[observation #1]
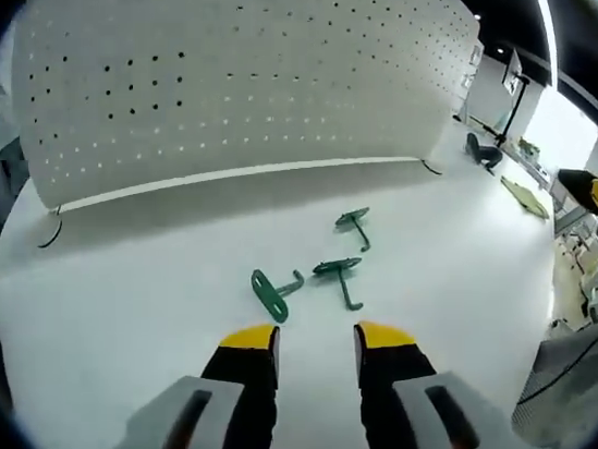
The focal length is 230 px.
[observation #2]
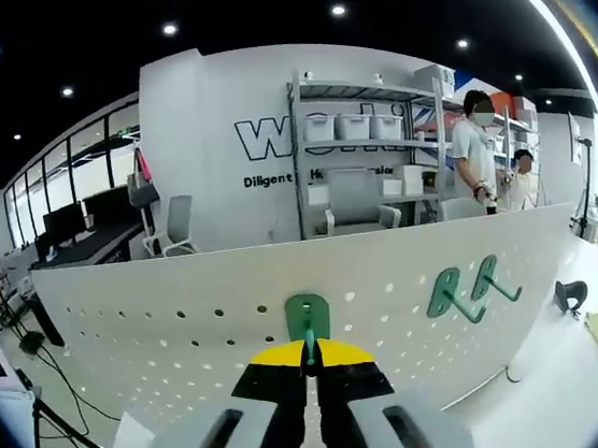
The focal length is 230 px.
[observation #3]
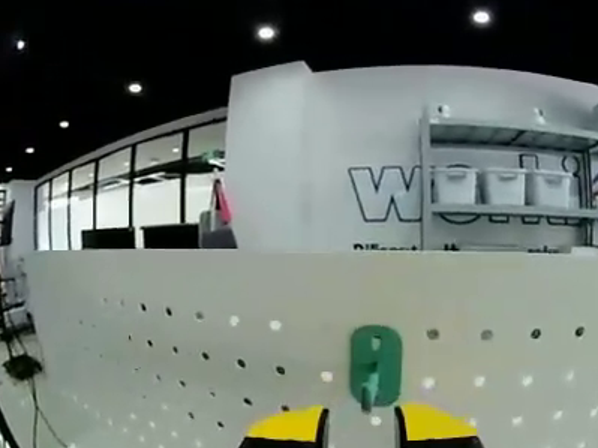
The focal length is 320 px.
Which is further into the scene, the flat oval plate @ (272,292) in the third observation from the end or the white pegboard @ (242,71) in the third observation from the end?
white pegboard

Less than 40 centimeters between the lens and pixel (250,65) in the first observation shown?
yes

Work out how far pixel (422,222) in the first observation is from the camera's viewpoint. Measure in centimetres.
28.8

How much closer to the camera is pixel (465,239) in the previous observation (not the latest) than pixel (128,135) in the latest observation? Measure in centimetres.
399.1

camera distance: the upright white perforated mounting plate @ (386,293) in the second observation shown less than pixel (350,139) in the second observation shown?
yes

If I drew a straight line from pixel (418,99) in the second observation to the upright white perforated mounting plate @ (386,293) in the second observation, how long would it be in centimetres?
278.1

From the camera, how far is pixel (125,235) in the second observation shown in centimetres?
174.4

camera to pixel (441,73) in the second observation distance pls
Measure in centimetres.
177.1

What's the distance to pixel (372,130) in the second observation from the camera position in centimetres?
192.8

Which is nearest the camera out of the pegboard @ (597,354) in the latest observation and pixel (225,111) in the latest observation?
pegboard @ (597,354) in the latest observation

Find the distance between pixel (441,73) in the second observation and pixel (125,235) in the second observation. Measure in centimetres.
376.7

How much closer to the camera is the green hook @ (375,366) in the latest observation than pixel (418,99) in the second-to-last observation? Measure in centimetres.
193.4

